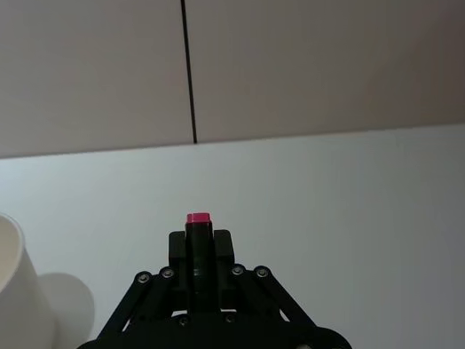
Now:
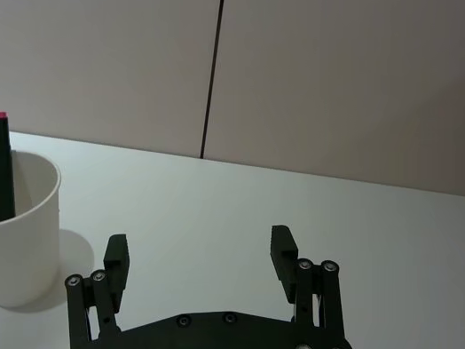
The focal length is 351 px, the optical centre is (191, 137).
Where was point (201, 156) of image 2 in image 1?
[195, 141]
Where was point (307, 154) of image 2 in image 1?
[307, 116]
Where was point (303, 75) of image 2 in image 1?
[289, 33]
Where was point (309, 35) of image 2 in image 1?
out of view
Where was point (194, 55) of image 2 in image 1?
[162, 37]
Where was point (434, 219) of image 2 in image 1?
[455, 158]
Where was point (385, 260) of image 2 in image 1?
[414, 217]
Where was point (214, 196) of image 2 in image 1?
[218, 186]
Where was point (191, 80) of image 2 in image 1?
[164, 65]
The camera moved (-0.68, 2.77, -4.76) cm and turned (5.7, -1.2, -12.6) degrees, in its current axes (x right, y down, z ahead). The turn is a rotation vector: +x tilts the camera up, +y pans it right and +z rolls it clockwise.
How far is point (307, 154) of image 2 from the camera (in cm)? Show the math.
Same point in image 1: (307, 116)
Lens distortion: small
Without the rotation = (307, 116) rotated by (-5.7, 1.2, 12.6) degrees = (313, 178)
Disparity in y = 178 - 154 = 24 px
Pixels from centre = 178 - 137 = 41 px
Depth = (focal length × move down - pixels from centre × move ahead) / disparity = (351 × 2.77 - 41 × (-4.76)) / 24 = (972.27 - (-195.16)) / 24 = 1167.43 / 24 = 48.6 cm
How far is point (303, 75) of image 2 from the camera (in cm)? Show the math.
Same point in image 1: (289, 33)
Lens distortion: small
Without the rotation = (289, 33) rotated by (-5.7, 1.2, 12.6) degrees = (311, 93)
Disparity in y = 93 - 75 = 18 px
Pixels from centre = 93 - 137 = -44 px
Depth = (focal length × move down - pixels from centre × move ahead) / disparity = (351 × 2.77 - (-44) × (-4.76)) / 18 = (972.27 - 209.44) / 18 = 762.83 / 18 = 42.4 cm
